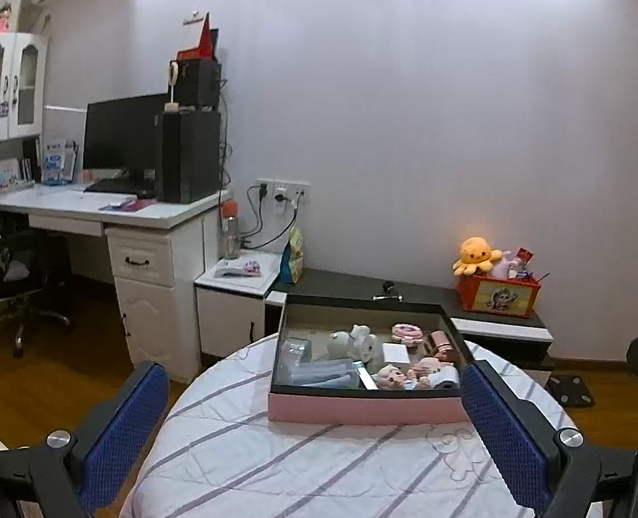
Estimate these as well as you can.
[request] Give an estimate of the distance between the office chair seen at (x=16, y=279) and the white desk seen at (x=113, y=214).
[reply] roughly 72.9 centimeters
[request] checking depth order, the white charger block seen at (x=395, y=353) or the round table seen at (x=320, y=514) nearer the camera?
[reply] Should be the round table.
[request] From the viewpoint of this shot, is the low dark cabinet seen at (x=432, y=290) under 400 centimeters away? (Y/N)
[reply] Y
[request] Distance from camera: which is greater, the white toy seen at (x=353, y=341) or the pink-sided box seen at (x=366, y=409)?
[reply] I'd go with the white toy.
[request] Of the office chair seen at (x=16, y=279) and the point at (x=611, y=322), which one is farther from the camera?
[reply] Farther: the point at (x=611, y=322)
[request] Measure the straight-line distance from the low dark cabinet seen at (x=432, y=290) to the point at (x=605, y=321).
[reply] Best guess: 110.0 centimeters.
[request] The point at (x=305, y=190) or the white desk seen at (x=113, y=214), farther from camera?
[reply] It would be the point at (x=305, y=190).
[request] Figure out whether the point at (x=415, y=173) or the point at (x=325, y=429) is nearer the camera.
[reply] That would be the point at (x=325, y=429).
